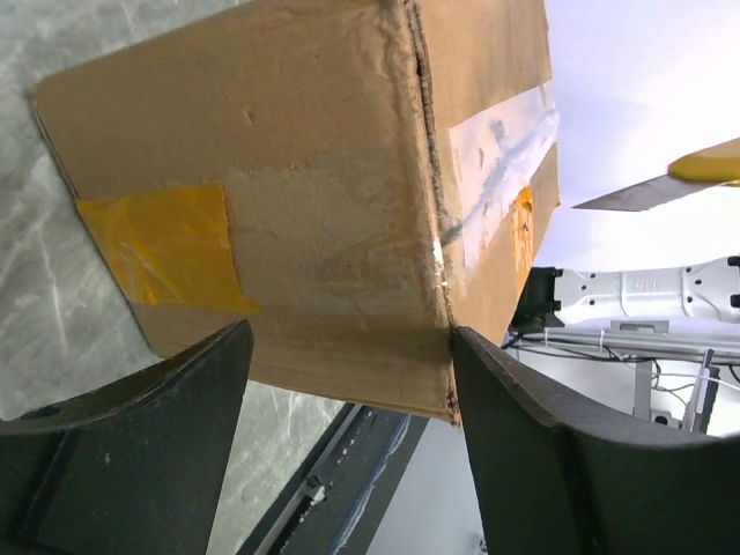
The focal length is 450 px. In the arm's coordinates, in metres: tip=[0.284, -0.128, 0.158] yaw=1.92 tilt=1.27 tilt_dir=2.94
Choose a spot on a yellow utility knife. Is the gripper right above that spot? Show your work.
Yellow utility knife: at (712, 167)
Spot straight below the gripper: (100, 323)
Gap right in the image ~ 0.025 m
Gap up in the image ~ 0.047 m
Image right, in the arm's axes = (cos(yaw), sin(yaw)) = (cos(1.92), sin(1.92)) = (-0.342, 0.940)
Image up, in the arm's axes = (-sin(yaw), cos(yaw)) = (-0.940, -0.342)
Move = gap right * image right + gap up * image up = 0.025 * (-0.342, 0.940) + 0.047 * (-0.940, -0.342) = (-0.053, 0.007) m
New position = tip + move = (0.284, -0.128) + (-0.053, 0.007) = (0.231, -0.121) m
Distance to move = sqrt((-0.053)**2 + 0.007**2) = 0.053 m
Lined up (within 0.02 m)? 0.053 >= 0.02, so no
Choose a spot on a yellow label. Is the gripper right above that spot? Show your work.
Yellow label: at (163, 242)
Spot straight below the gripper: (100, 323)
Gap right in the image ~ -0.006 m (measured parallel to the ground, though from here the point appears right of the landing spot)
Gap up in the image ~ 0.036 m
Image right, in the arm's axes = (cos(yaw), sin(yaw)) = (cos(1.92), sin(1.92)) = (-0.342, 0.940)
Image up, in the arm's axes = (-sin(yaw), cos(yaw)) = (-0.940, -0.342)
Move = gap right * image right + gap up * image up = -0.006 * (-0.342, 0.940) + 0.036 * (-0.940, -0.342) = (-0.032, -0.018) m
New position = tip + move = (0.284, -0.128) + (-0.032, -0.018) = (0.252, -0.146) m
Distance to move = sqrt((-0.032)**2 + (-0.018)**2) = 0.037 m
Lined up (within 0.02 m)? 0.037 >= 0.02, so no
